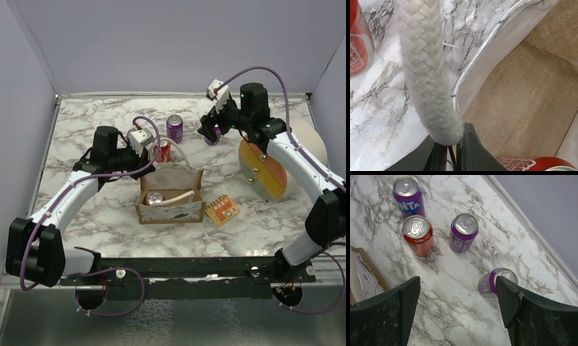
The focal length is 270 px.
The real-world distance between the bag at (568, 30) and the point at (467, 45) is approximately 115 millimetres.
The real-world distance between the point at (358, 147) and the point at (561, 69) is approximately 248 millimetres.
The real-world distance between the point at (388, 88) and the point at (543, 99) is approximately 177 millimetres.
The real-world distance between the point at (475, 113) and the point at (358, 69) is approximately 130 millimetres.
Along the optical axis, the point at (475, 113) is offset behind the bag at (568, 30) by 51 millimetres.
